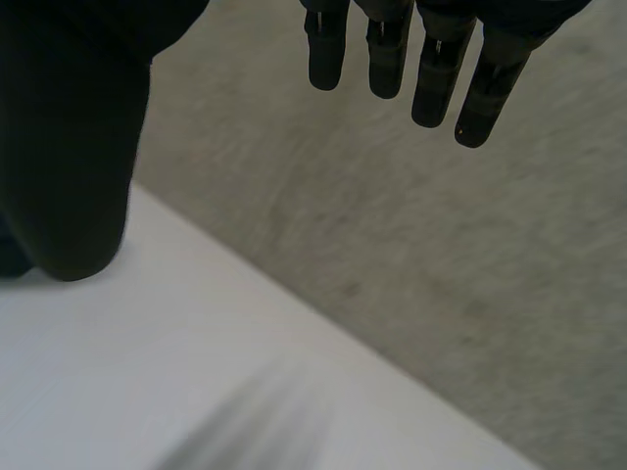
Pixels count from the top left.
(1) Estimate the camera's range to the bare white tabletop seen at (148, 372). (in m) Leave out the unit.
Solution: 0.348
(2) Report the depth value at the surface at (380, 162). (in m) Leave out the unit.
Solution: 0.652
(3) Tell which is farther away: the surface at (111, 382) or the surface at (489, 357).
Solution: surface at (489, 357)
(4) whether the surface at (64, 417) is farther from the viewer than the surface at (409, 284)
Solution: No
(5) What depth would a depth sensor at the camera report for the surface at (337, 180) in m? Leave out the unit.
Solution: 0.677
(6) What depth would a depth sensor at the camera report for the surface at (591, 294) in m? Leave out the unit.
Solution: 0.569
